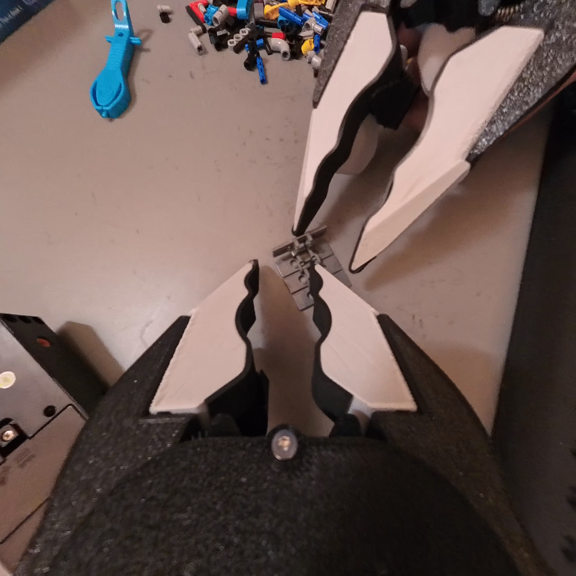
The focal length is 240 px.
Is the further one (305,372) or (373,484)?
(305,372)

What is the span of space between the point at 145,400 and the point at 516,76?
0.16 metres

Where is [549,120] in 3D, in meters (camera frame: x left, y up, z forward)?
(-0.214, 0.137, 0.197)

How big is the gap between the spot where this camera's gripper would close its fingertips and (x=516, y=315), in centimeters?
15.0

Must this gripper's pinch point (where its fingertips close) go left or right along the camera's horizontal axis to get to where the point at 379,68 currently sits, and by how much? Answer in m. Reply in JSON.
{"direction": "right", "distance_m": 0.040}

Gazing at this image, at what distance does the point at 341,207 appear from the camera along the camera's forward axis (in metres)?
0.17

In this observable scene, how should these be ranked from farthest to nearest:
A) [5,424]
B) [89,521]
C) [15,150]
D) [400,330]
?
[15,150]
[5,424]
[400,330]
[89,521]

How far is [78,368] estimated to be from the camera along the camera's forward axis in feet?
0.43

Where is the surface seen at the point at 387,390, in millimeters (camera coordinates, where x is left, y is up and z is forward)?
(-28, -28, 67)

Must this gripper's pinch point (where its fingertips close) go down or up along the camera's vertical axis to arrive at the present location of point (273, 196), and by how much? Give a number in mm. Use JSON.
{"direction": "up", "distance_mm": 52}

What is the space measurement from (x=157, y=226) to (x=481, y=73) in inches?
7.19

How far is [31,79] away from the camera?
195 millimetres

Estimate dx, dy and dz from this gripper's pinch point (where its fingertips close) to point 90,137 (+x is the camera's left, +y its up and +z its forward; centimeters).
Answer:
(14.9, 9.9, 3.0)

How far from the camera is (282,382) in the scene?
14.5 centimetres

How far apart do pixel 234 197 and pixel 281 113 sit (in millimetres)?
83

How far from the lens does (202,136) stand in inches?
7.32

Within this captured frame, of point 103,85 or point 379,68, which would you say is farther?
point 103,85

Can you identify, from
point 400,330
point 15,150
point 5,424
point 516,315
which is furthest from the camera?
point 15,150

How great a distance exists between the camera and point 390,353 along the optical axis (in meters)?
0.08

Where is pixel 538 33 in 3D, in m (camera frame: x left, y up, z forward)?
(-0.082, 0.083, 0.079)

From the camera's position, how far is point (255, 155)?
18.3 cm

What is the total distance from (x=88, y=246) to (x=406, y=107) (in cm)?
21.7

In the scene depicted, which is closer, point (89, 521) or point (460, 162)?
point (89, 521)

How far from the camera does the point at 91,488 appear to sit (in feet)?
0.16

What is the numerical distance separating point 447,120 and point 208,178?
0.483 feet

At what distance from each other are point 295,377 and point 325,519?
105 millimetres

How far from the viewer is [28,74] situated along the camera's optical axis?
196mm
